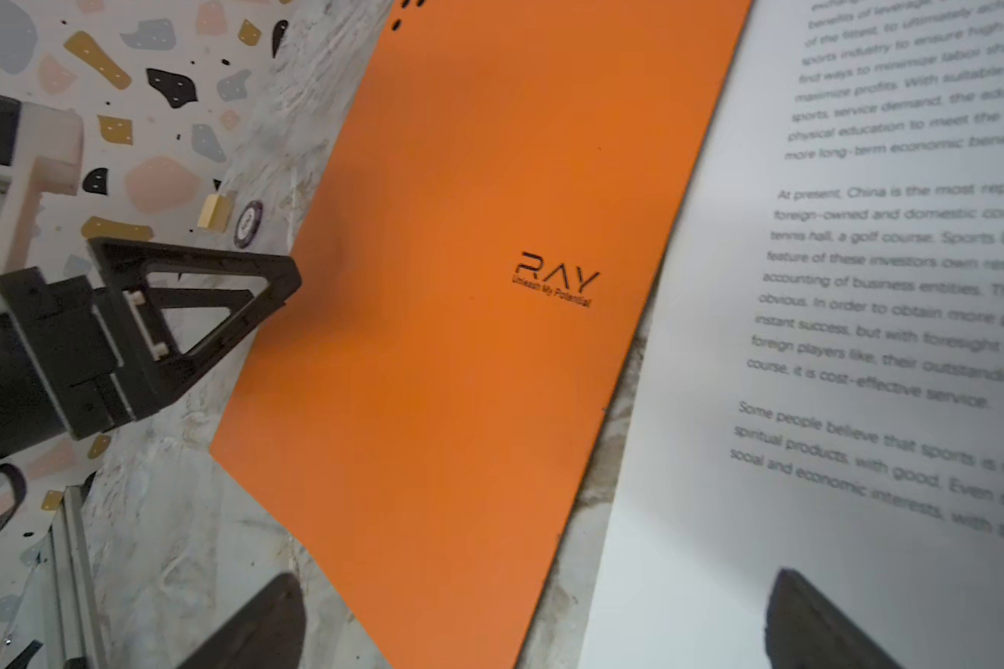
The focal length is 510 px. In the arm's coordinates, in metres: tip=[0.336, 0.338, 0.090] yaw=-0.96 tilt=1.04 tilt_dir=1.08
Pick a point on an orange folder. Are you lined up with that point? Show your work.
Orange folder: at (504, 212)
Where the gripper would land if it went straight down: (681, 580)
Gap right in the image ~ -0.063 m
Gap up in the image ~ 0.137 m
Image right, in the arm's axes = (cos(yaw), sin(yaw)) = (cos(-0.96), sin(-0.96)) = (0.574, -0.819)
Image up, in the arm's axes = (-sin(yaw), cos(yaw)) = (0.819, 0.574)
Move = gap right * image right + gap up * image up = -0.063 * (0.574, -0.819) + 0.137 * (0.819, 0.574) = (0.076, 0.130) m
New position = tip + move = (0.336, 0.338) + (0.076, 0.130) = (0.412, 0.468) m
Length of the move = sqrt(0.076**2 + 0.130**2) = 0.151 m
Lined up (within 0.02 m)? 0.151 >= 0.02, so no
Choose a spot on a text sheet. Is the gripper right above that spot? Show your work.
Text sheet: at (1000, 253)
Where the gripper would land if it went straight down: (681, 580)
Gap right in the image ~ 0.090 m
Gap up in the image ~ 0.068 m
Image right, in the arm's axes = (cos(yaw), sin(yaw)) = (cos(-0.96), sin(-0.96)) = (0.574, -0.819)
Image up, in the arm's axes = (-sin(yaw), cos(yaw)) = (0.819, 0.574)
Move = gap right * image right + gap up * image up = 0.090 * (0.574, -0.819) + 0.068 * (0.819, 0.574) = (0.107, -0.035) m
New position = tip + move = (0.336, 0.338) + (0.107, -0.035) = (0.443, 0.303) m
Length of the move = sqrt(0.107**2 + (-0.035)**2) = 0.113 m
Lined up (within 0.02 m)? 0.113 >= 0.02, so no
